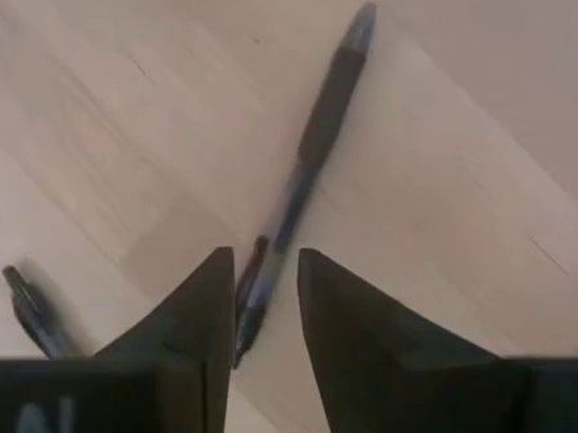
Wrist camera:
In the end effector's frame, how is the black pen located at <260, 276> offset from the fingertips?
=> 0.1 centimeters left, 3.2 centimeters down, 4.8 centimeters forward
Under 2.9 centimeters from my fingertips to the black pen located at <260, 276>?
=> no
